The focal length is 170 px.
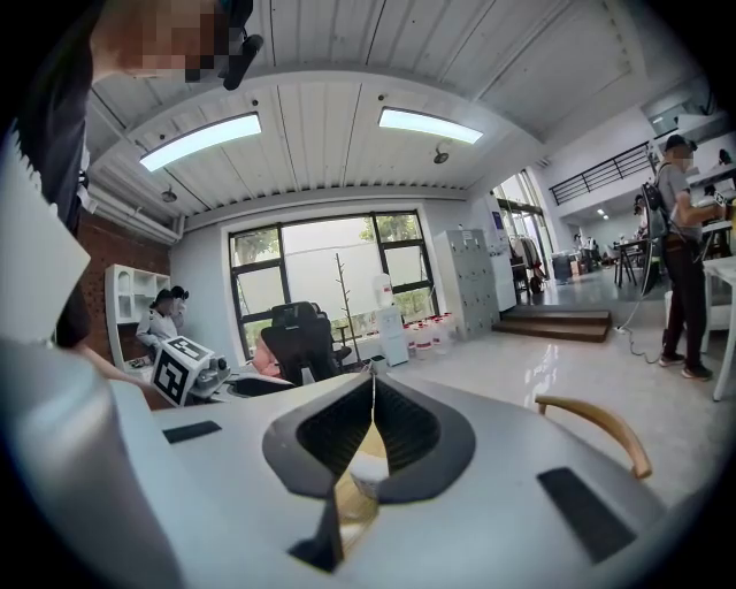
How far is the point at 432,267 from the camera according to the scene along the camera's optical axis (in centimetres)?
329.2

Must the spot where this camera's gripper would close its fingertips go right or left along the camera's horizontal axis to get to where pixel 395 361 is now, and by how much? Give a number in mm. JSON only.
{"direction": "right", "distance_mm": 326}

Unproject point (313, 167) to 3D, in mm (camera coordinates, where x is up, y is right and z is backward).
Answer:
(1707, -834, -2069)

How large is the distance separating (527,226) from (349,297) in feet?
18.700

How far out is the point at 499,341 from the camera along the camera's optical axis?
225.9 centimetres

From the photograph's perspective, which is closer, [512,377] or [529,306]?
[512,377]

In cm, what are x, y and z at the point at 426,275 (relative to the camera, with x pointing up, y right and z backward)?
(27.9, 105.9, -338.0)

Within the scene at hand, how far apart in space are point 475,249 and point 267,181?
3.538m

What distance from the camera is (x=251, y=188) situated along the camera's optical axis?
2079mm

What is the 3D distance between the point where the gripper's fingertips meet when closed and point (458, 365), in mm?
2337

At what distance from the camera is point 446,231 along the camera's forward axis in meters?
2.675

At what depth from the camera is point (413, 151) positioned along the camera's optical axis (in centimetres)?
207.0

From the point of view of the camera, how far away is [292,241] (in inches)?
111.89

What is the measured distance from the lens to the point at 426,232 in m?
3.272

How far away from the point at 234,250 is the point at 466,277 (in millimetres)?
4077

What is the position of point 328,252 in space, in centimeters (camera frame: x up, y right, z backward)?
(65.2, -78.7, -297.2)

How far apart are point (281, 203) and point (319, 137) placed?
1269 mm

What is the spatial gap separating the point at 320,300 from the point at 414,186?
2762 mm

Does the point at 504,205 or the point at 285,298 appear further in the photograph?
the point at 504,205

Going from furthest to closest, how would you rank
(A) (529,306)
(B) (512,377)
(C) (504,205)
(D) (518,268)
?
(C) (504,205), (D) (518,268), (A) (529,306), (B) (512,377)

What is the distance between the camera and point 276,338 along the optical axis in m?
1.166

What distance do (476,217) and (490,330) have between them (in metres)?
2.501

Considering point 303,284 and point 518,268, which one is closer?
point 303,284

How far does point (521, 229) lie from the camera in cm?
407.7

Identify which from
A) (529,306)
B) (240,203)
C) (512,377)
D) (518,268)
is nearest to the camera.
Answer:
(512,377)

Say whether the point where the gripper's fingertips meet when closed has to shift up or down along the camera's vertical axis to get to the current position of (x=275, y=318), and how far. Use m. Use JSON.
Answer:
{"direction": "down", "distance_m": 0.158}

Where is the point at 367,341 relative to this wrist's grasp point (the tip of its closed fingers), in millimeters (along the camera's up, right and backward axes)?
(-738, -78, -2488)
